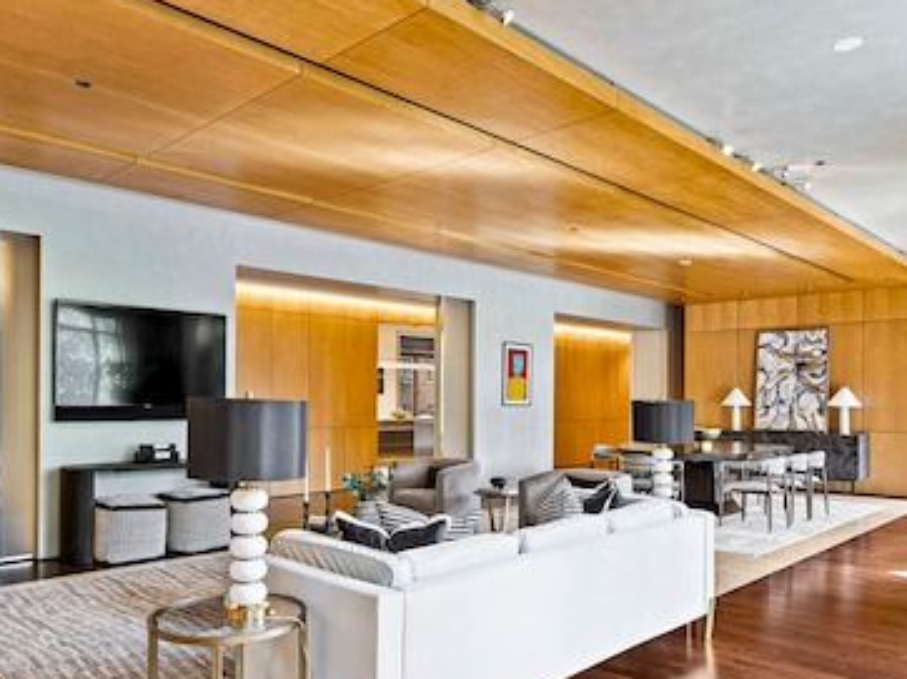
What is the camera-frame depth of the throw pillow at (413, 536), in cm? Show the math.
Edges: (386, 544), (448, 525)
Physical span parallel to the image plane ~ 25.9 cm
Apparent span = sqrt((448 - 386)**2 + (544 - 525)**2) = 65 px
Focal length ~ 770 px
Distance from the camera = focal length * physical span / apparent span = 770 * 25.9 / 65 = 306.8 cm
